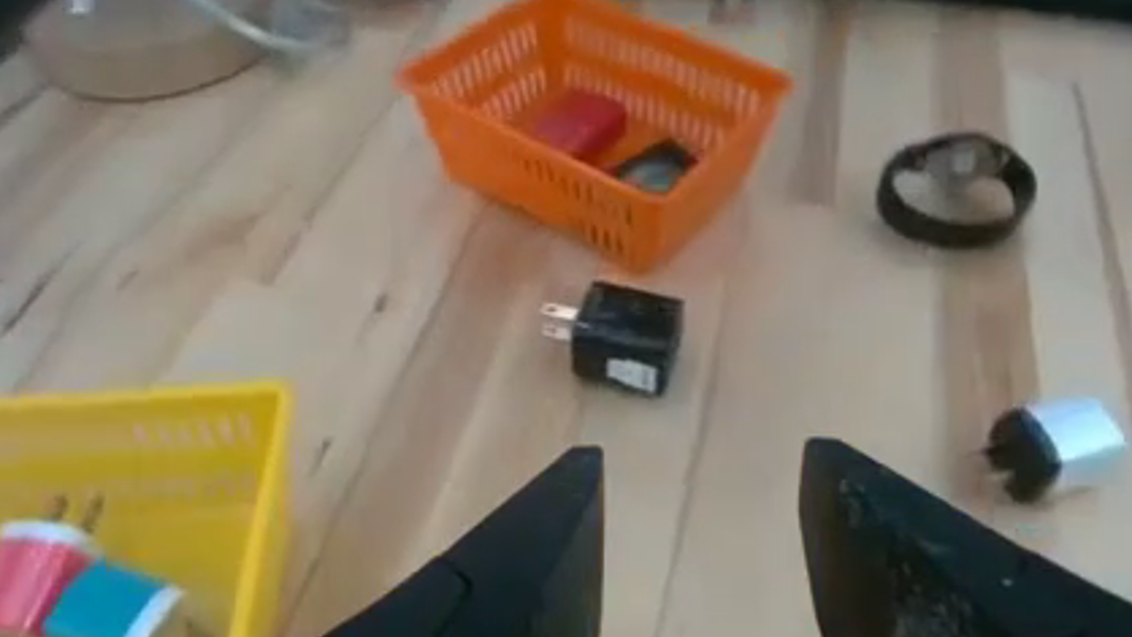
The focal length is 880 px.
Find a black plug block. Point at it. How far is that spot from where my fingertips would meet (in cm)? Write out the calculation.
Where the fingertips would meet: pixel (712, 485), depth ≈ 11.0 cm
Black plug block: pixel (626, 337), depth ≈ 33.4 cm
Forward = object depth - fingertip depth = 33.4 - 11.0 = 22.4 cm
Right of the fingertips ≈ -1.2 cm
Down from the fingertips ≈ -1.7 cm
Distance = sqrt(forward^2 + right^2 + down^2) = sqrt(22.4^2 + (-1.2)^2 + (-1.7)^2) = 22.5 cm
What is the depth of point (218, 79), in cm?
49.6
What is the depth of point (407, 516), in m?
0.317
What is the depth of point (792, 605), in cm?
29.5
